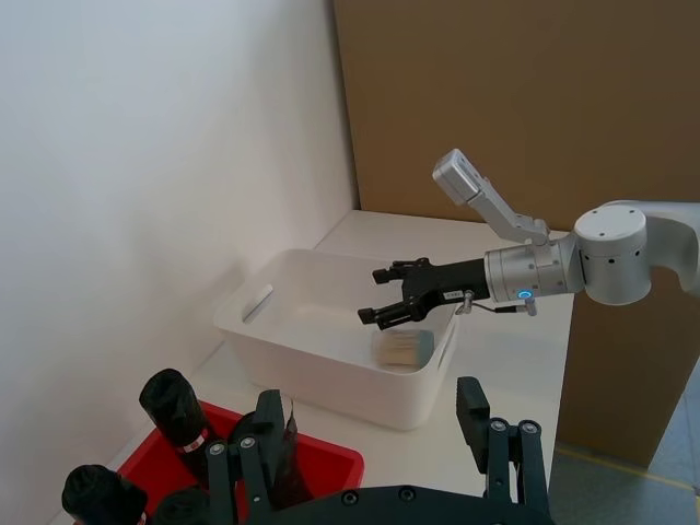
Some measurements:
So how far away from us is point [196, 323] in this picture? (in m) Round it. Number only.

0.65

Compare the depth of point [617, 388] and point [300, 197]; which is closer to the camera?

point [300, 197]

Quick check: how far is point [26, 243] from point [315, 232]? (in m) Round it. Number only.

0.54

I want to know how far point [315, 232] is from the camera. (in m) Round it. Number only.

0.91

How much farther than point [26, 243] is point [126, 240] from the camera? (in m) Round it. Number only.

0.10

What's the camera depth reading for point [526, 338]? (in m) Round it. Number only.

0.61

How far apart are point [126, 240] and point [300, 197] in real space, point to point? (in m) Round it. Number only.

0.37

